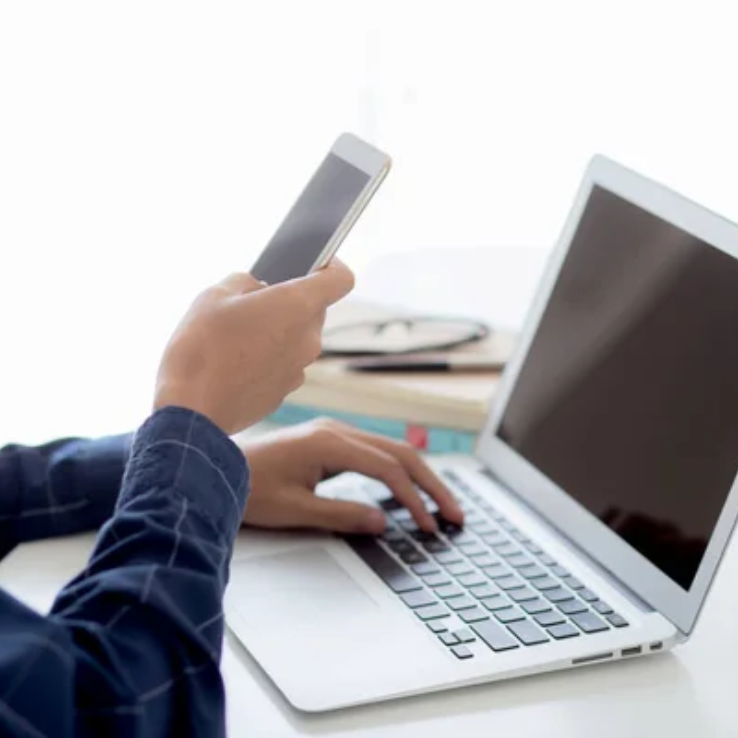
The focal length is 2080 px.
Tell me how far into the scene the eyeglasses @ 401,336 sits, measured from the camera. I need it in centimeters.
140.1 cm
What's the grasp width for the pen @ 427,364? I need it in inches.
0.3 in
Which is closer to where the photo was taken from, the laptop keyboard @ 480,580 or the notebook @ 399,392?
the laptop keyboard
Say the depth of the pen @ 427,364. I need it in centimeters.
134.8 cm
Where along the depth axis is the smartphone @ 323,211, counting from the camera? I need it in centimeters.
113.2 cm
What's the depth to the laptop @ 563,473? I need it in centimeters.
119.7 cm
